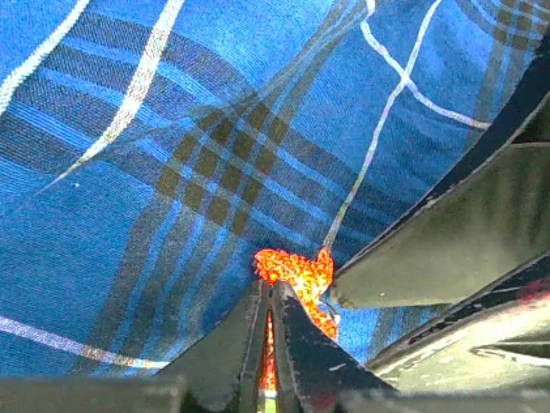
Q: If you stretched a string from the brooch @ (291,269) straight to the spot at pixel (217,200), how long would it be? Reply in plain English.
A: The actual distance between the brooch @ (291,269) and the spot at pixel (217,200) is close to 3.4 centimeters.
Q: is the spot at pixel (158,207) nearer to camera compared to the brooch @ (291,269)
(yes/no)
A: yes
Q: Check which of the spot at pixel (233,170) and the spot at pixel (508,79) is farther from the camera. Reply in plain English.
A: Given the spot at pixel (233,170) and the spot at pixel (508,79), the farther one from the lens is the spot at pixel (508,79).
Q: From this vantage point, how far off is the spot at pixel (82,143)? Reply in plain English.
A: The spot at pixel (82,143) lies at roughly 9.4 centimeters from the camera.
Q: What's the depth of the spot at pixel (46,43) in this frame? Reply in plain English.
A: Looking through the camera, the spot at pixel (46,43) is about 9.5 centimeters away.
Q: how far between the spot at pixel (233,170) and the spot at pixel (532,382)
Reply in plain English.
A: The vector from the spot at pixel (233,170) to the spot at pixel (532,382) has a length of 10.2 centimeters.
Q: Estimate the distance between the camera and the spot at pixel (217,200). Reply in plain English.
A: The camera's distance to the spot at pixel (217,200) comes out to 14.5 centimeters.
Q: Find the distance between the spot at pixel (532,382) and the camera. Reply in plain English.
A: In camera coordinates, the spot at pixel (532,382) has a depth of 13.8 centimeters.
